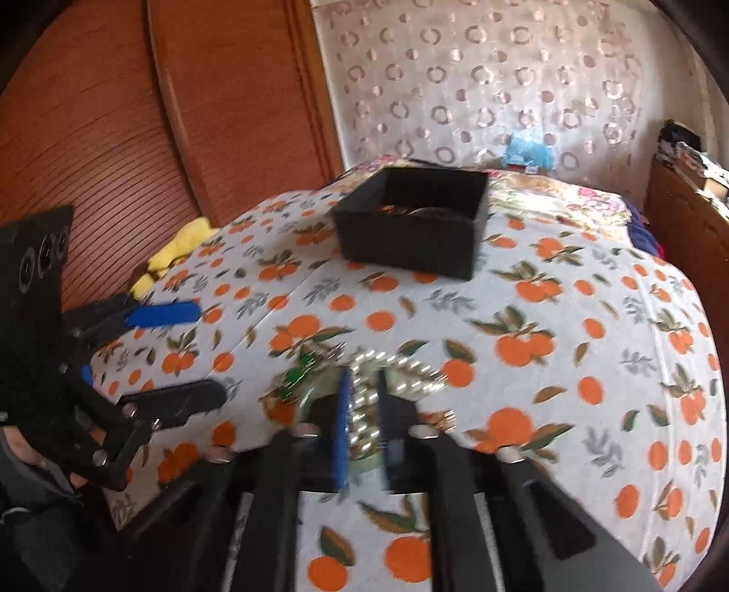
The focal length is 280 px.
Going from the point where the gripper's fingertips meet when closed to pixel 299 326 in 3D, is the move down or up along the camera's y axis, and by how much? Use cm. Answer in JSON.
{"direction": "up", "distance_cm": 2.1}

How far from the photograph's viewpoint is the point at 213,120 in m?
0.717

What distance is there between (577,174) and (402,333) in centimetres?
205.0

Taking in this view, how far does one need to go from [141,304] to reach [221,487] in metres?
0.172

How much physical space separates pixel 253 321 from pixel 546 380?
232mm

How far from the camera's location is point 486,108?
142.2cm

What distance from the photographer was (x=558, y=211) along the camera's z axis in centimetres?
84.3

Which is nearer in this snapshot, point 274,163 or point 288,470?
point 288,470

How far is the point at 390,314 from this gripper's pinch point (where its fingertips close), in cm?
9.1

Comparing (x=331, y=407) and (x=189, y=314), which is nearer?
(x=331, y=407)

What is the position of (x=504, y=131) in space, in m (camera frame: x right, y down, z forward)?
(0.976, -1.215, 1.484)

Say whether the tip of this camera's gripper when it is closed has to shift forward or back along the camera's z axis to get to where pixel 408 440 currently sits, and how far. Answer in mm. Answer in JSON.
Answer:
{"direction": "back", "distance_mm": 54}

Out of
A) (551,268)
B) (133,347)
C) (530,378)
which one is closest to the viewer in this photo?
(530,378)

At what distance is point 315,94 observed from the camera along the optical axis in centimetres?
105.7

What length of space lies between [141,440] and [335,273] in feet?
0.699

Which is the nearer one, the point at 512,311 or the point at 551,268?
the point at 512,311

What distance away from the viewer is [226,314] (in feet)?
0.820

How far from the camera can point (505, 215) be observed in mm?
291

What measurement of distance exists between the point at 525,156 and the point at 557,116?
0.418 meters

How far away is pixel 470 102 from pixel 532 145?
517mm

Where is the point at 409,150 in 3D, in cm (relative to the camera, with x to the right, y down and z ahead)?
(36.2, -122.0, 191.6)

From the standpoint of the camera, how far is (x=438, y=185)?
28.9 centimetres

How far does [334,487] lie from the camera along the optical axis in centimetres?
6.5

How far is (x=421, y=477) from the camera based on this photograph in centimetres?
6.7

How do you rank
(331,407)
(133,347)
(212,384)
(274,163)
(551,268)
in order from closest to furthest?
1. (331,407)
2. (212,384)
3. (551,268)
4. (133,347)
5. (274,163)

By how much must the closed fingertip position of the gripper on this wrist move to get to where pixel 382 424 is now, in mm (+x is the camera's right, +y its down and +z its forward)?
(5, 0, -46)

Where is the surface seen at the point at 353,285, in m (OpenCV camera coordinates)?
(-0.008, -0.019, 0.245)
